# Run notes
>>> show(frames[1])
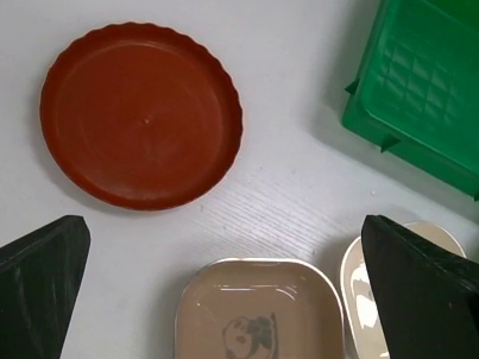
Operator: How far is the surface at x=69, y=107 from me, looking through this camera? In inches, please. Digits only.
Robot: 15.4
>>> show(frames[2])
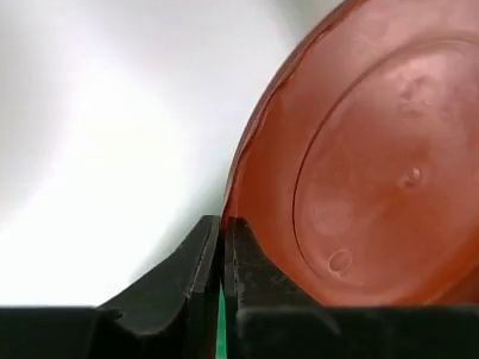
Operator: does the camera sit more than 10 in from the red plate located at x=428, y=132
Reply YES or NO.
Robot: NO
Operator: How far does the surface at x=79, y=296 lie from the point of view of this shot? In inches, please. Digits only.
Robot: 14.1
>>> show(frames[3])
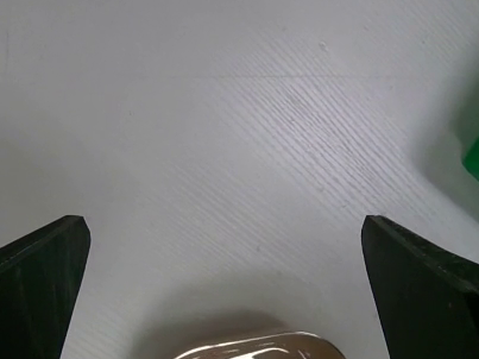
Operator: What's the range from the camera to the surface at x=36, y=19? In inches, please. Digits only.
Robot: 10.6
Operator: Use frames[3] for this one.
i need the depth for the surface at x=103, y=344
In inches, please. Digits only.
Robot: 12.1
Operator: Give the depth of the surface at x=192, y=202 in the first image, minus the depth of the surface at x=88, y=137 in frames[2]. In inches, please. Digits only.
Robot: 2.2
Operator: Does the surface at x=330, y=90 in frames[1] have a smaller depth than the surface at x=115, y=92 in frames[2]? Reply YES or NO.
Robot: NO
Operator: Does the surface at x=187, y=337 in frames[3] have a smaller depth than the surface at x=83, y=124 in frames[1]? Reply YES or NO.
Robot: YES
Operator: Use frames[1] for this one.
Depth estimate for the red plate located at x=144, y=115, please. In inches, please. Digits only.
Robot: 16.2
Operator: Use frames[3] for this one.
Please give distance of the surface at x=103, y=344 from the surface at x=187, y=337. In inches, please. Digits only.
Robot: 2.2
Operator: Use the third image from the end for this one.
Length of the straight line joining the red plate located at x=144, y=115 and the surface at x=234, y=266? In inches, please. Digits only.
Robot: 6.0
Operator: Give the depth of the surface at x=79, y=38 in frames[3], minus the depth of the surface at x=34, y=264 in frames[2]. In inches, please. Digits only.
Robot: -2.2
